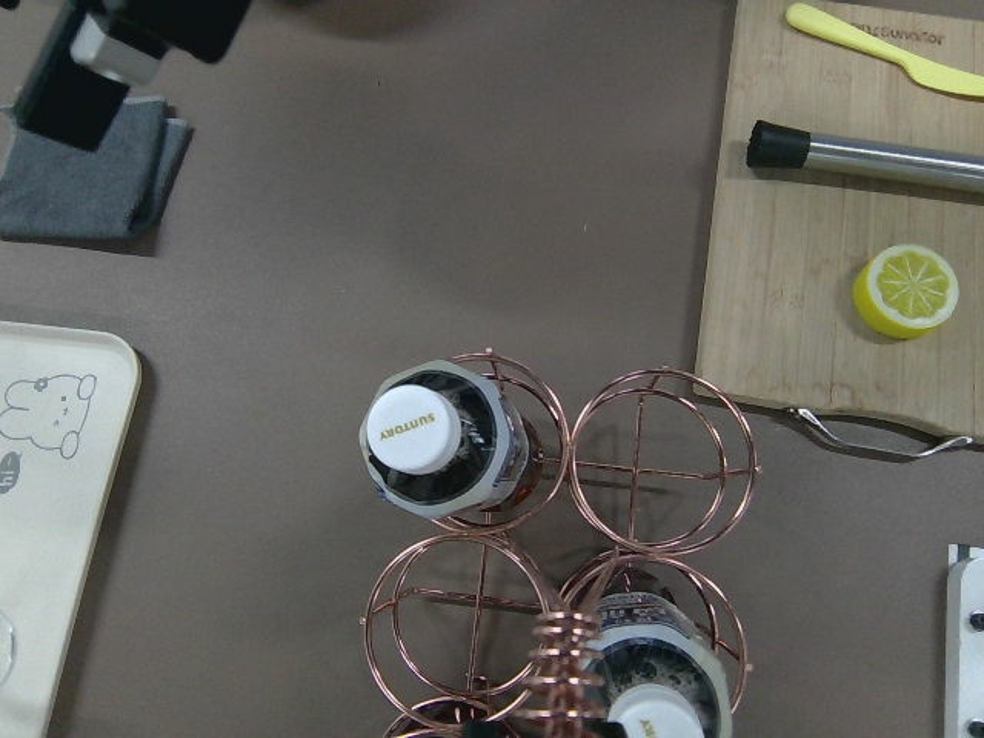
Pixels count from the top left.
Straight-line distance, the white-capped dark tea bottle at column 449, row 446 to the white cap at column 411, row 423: 1.8 cm.
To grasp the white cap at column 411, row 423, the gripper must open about 3.9 cm.
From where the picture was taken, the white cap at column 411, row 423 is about 29.1 cm away.
